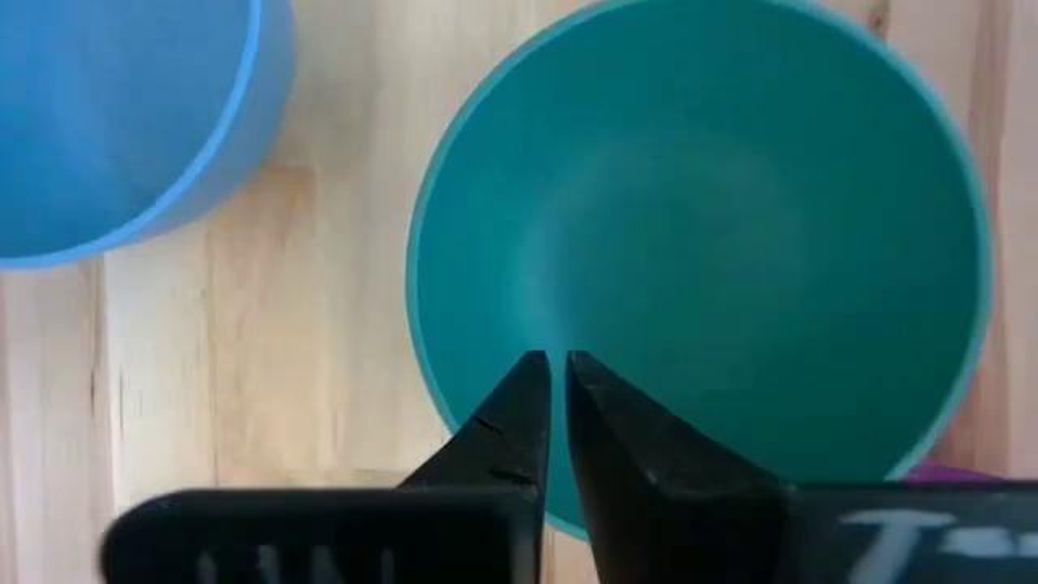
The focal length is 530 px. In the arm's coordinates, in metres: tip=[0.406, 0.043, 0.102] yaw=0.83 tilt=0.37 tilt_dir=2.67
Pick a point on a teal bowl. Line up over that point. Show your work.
Teal bowl: pixel (701, 210)
Going straight down, the gripper lands at: (570, 343)
Offset right in the picture ~ 0.048 m
Offset up in the picture ~ 0.050 m
Picture right, in the arm's axes = (cos(yaw), sin(yaw)) = (cos(0.83), sin(0.83)) = (0.675, 0.738)
Picture up, in the arm's axes = (-sin(yaw), cos(yaw)) = (-0.738, 0.675)
Move = offset right * picture right + offset up * picture up = 0.048 * (0.675, 0.738) + 0.050 * (-0.738, 0.675) = (-0.004, 0.069) m
New position = tip + move = (0.406, 0.043) + (-0.004, 0.069) = (0.402, 0.112) m
Distance to move = sqrt((-0.004)**2 + 0.069**2) = 0.069 m
Already lined up (within 0.02 m)? 0.069 >= 0.02, so no
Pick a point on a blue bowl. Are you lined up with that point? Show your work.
Blue bowl: pixel (146, 83)
Going straight down, the gripper lands at: (570, 343)
Offset right in the picture ~ -0.165 m
Offset up in the picture ~ 0.101 m
Picture right, in the arm's axes = (cos(yaw), sin(yaw)) = (cos(0.83), sin(0.83)) = (0.675, 0.738)
Picture up, in the arm's axes = (-sin(yaw), cos(yaw)) = (-0.738, 0.675)
Move = offset right * picture right + offset up * picture up = -0.165 * (0.675, 0.738) + 0.101 * (-0.738, 0.675) = (-0.186, -0.054) m
New position = tip + move = (0.406, 0.043) + (-0.186, -0.054) = (0.220, -0.011) m
Distance to move = sqrt((-0.186)**2 + (-0.054)**2) = 0.194 m
Lined up (within 0.02 m)? 0.194 >= 0.02, so no
